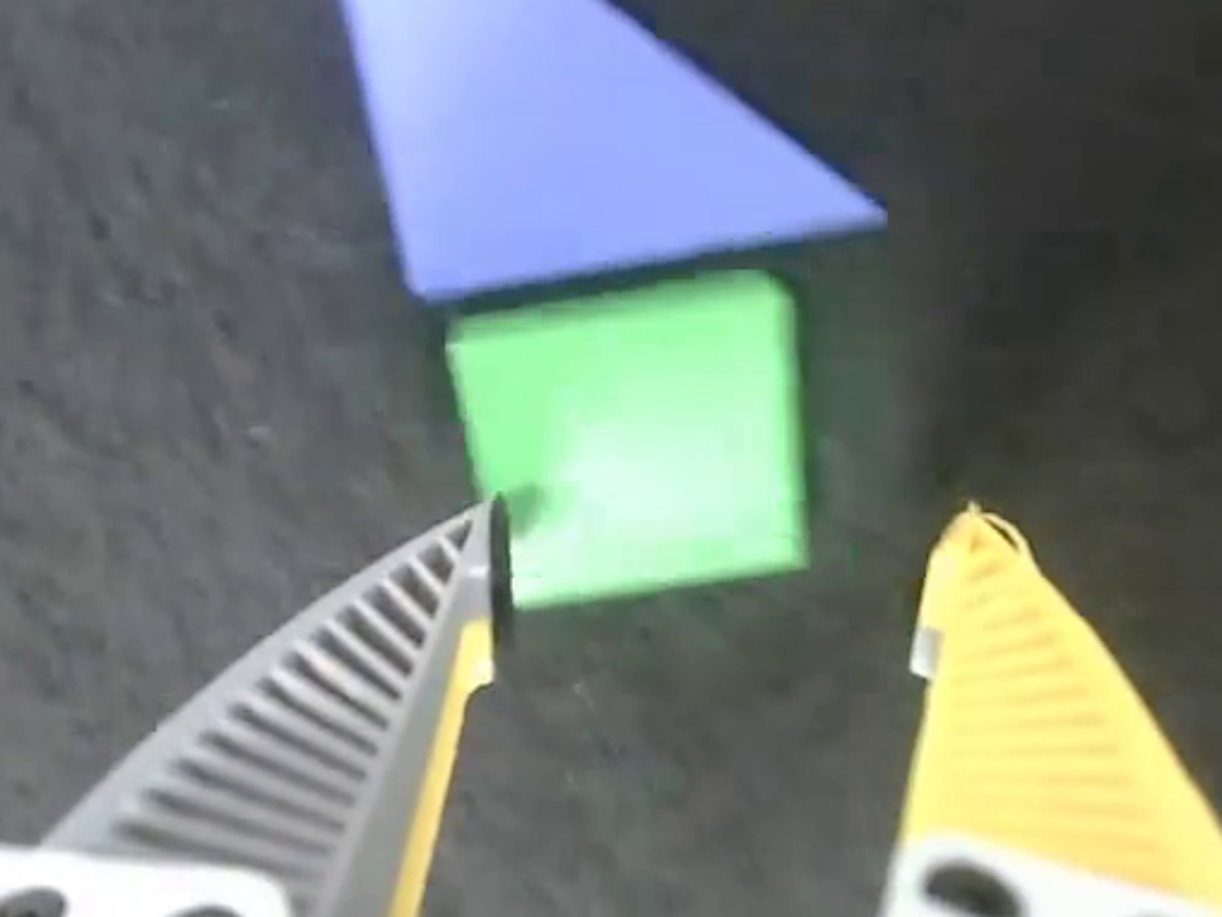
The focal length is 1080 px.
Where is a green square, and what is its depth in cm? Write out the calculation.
Pixel: (629, 422)
Edges: (473, 464), (801, 413)
Size in pixels = sqrt((801 - 473)^2 + (464 - 413)^2) = 332 px
Real size ≈ 3.9 cm
Distance from the camera = focal length * real size / size in pixels = 1080 * 3.9 / 332 = 12.7 cm
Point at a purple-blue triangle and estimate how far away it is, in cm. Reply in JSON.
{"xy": [532, 121], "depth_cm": 11.2}
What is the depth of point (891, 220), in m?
0.123
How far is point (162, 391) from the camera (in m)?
0.132
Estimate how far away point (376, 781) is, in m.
0.086
